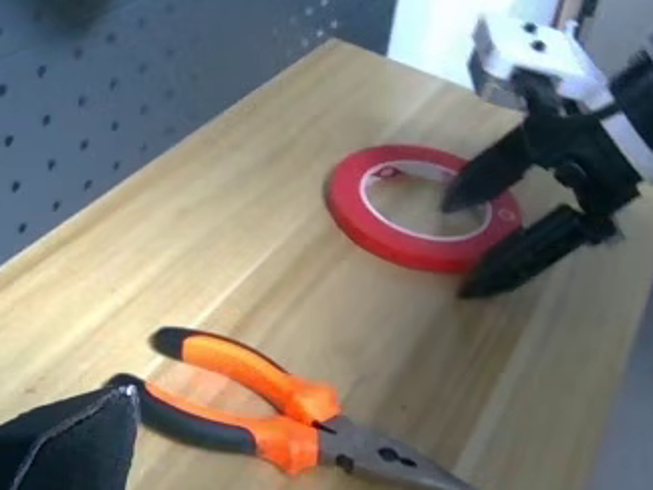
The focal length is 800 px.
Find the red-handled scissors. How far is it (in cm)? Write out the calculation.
Location: (307, 436)
Edges: (290, 473), (316, 384)
Apparent span = √((316 − 290)² + (473 − 384)²) = 93 px
Real span ≈ 4.1 cm
Distance from the camera = focal length × real span ÷ apparent span = 800 × 4.1 ÷ 93 = 35.3 cm
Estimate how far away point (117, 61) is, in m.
0.397
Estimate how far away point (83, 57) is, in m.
0.370
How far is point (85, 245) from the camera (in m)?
0.415
